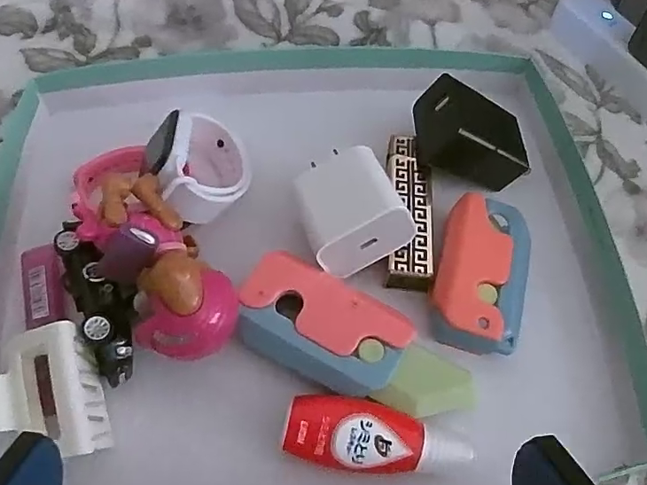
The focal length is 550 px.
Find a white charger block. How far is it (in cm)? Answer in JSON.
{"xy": [354, 215], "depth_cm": 21.9}
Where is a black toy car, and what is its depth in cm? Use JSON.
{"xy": [107, 310], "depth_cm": 20.6}
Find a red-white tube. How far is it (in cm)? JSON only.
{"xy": [354, 434], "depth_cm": 19.2}
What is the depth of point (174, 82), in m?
0.287
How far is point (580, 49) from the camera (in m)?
0.323
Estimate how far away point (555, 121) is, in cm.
26.4
